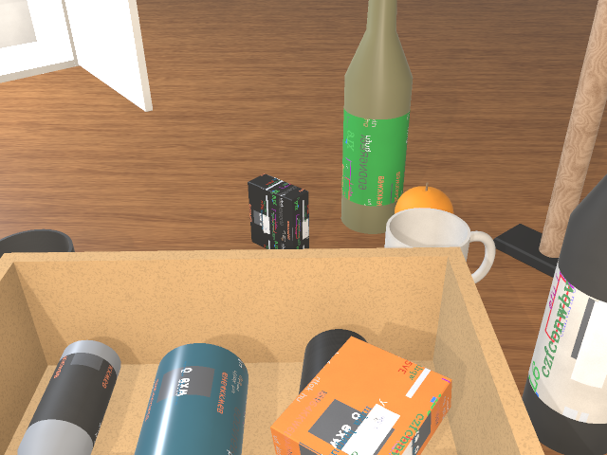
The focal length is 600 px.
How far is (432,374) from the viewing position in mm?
382

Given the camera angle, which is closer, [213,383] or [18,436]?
[213,383]

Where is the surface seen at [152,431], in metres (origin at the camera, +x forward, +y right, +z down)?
(0.402, -0.102, 0.138)

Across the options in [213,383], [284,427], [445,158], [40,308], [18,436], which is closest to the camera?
[284,427]

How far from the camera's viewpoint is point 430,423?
36.5cm

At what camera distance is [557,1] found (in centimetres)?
185.0

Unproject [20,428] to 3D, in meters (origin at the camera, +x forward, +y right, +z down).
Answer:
(0.488, -0.232, 0.165)

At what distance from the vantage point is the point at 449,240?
0.604 metres

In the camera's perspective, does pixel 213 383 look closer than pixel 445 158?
Yes

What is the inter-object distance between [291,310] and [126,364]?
0.542ft

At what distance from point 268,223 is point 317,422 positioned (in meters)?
0.351

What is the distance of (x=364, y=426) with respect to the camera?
35.5 centimetres

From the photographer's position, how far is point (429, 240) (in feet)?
2.026

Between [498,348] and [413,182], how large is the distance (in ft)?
1.568

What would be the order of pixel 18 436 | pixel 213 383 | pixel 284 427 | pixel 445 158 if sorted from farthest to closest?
pixel 445 158
pixel 18 436
pixel 213 383
pixel 284 427

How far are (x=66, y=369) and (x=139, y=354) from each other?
77mm

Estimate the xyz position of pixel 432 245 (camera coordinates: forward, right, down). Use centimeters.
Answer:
(61.9, 13.4, 1.9)

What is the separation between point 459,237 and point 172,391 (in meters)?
0.314

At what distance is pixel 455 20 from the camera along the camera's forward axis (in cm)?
165.9

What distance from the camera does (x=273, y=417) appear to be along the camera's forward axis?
495 mm

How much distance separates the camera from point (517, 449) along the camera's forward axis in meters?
0.331

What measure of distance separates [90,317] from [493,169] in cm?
61.4

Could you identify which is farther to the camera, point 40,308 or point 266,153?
point 266,153
